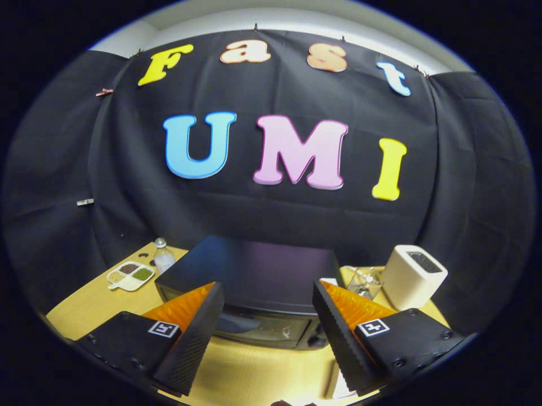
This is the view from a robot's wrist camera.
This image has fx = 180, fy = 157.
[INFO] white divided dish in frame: Y.
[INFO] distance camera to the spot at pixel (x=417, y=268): 33.4 cm.
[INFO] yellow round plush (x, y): Yellow round plush not visible.
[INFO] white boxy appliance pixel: (x=413, y=276)
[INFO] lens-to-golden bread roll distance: Not in this picture.
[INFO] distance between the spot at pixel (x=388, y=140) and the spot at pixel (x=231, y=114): 68.7 cm.
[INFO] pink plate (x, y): Not in frame.
